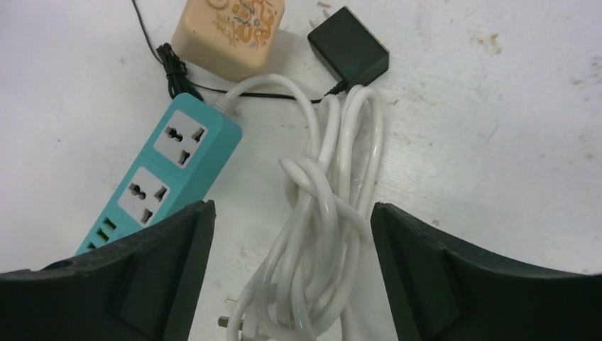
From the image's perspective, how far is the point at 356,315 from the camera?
19.9 centimetres

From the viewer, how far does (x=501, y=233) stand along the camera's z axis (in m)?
0.19

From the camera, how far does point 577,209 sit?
0.587ft

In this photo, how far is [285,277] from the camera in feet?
0.55

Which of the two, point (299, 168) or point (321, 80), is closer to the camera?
point (299, 168)

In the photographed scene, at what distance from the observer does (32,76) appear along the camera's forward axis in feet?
1.04

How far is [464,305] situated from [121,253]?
8.8cm

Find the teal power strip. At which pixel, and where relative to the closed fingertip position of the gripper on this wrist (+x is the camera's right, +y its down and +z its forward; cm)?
(162, 170), offset (-9.4, -1.8, 7.1)

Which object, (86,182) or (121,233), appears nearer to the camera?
(121,233)

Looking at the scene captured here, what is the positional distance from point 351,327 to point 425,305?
12.3cm

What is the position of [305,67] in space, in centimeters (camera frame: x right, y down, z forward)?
(0.5, -7.9, 23.9)

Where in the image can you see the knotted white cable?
(323, 213)

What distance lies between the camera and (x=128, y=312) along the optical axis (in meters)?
0.08

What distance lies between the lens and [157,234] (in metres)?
0.10

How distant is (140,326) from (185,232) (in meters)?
0.04

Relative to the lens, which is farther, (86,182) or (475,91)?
(86,182)

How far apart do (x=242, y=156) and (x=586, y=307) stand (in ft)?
0.71

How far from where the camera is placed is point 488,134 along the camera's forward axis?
0.20 meters

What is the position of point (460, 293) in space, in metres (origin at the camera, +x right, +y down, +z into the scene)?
(0.038, 0.029, 0.072)
